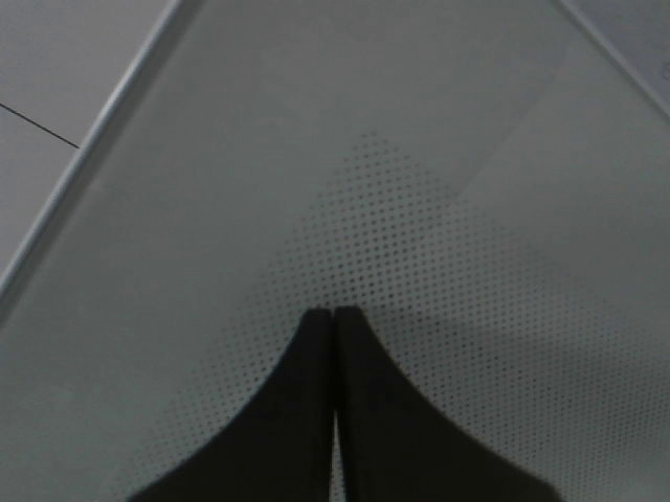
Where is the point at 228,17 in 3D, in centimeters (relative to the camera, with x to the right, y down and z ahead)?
(-2.4, -4.9, 12.1)

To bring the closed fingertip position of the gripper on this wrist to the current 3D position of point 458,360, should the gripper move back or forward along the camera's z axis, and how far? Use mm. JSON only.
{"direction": "forward", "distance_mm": 21}

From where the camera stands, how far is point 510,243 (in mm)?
137

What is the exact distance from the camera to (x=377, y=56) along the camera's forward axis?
124 millimetres

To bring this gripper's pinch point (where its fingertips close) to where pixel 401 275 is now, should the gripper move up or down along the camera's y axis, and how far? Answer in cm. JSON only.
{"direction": "up", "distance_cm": 1.9}

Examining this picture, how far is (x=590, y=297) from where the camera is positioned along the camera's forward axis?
0.143 m

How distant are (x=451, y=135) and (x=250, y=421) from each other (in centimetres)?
8.6

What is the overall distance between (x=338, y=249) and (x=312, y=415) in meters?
0.061

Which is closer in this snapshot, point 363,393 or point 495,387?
point 363,393

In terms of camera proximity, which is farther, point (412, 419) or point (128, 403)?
point (128, 403)

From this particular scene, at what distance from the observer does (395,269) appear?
0.136 m

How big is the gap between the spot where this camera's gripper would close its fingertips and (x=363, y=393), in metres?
0.039

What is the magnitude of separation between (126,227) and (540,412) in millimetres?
124

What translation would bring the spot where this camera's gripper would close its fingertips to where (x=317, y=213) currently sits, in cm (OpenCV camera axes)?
(-0.4, -3.5, 1.1)

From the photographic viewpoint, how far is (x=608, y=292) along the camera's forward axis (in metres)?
0.144

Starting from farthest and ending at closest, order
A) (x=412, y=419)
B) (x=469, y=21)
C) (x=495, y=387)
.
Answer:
(x=495, y=387)
(x=469, y=21)
(x=412, y=419)

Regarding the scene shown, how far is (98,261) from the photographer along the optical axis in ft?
0.433

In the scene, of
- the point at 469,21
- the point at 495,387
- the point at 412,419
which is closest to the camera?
the point at 412,419

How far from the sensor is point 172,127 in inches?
4.95

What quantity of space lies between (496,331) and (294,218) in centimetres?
6.3

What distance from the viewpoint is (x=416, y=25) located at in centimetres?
12.4

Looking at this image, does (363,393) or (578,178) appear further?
(578,178)

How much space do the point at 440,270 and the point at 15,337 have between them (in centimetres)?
11.2

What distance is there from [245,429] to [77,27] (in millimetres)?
210

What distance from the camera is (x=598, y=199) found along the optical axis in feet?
0.453

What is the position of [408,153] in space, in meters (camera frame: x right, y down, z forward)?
(0.019, -0.019, 0.130)

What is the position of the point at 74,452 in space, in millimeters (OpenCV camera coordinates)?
(-70, 61, 142)
